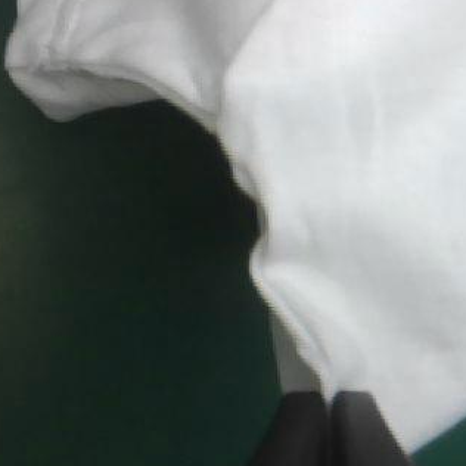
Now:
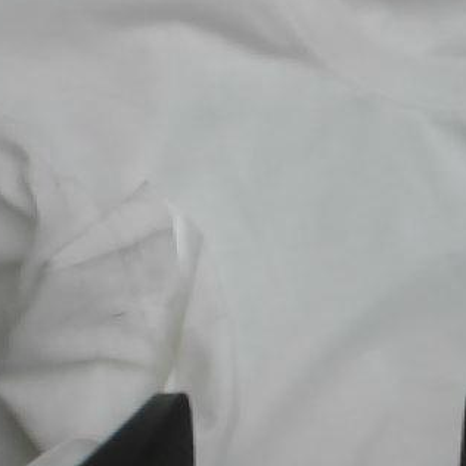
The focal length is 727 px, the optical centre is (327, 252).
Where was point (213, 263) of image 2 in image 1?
out of view
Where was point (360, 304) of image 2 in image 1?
out of view
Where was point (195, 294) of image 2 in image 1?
out of view
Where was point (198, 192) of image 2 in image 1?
out of view
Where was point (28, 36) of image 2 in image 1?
out of view
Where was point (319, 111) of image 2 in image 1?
out of view
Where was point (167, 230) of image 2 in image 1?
out of view
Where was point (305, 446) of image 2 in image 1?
out of view
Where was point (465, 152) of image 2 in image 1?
out of view
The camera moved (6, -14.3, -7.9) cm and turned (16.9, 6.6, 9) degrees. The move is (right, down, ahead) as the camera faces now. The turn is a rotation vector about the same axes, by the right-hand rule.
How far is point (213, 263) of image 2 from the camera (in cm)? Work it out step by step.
Match in image 1: out of view, so can't triangulate
Estimated depth ≈ 28.6 cm
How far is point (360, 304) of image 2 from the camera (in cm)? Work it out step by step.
Match in image 1: out of view, so can't triangulate
Estimated depth ≈ 30.0 cm
